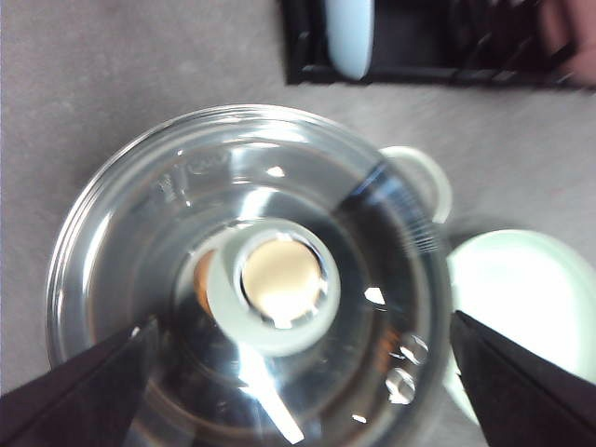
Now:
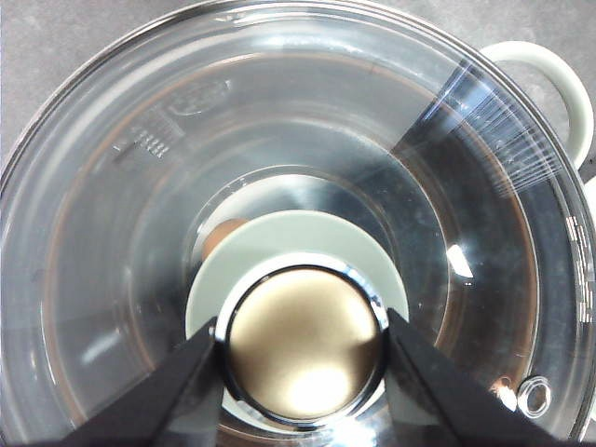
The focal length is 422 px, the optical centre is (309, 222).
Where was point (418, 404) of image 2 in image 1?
on the gripper
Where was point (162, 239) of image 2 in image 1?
[155, 263]
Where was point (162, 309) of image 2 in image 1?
[148, 317]
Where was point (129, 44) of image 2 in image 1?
[172, 124]
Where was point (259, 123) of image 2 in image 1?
[236, 185]
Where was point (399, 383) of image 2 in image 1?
on the gripper
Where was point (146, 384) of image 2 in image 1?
on the gripper
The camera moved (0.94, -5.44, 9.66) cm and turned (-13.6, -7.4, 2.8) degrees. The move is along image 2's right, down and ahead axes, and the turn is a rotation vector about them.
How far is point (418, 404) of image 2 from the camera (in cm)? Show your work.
Same point in image 1: it moves with the camera, so can't triangulate
Depth by eye ≈ 9.0 cm
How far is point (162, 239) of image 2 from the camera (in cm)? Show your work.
Same point in image 1: (155, 263)
Lens distortion: small
With the camera's turn undone = (155, 263) rotated by (13.6, 7.4, -2.8) degrees = (214, 169)
Parallax in y = 169 - 239 = -70 px
Pixels from centre = 169 - 222 = -53 px
Depth = (focal length * move down - pixels from centre * move ahead) / parallax = (422 * (-5.44) - (-53) * 9.66) / (-70) = (-2295.68 - (-511.98)) / (-70) = -1783.7 / (-70) = 25.5 cm
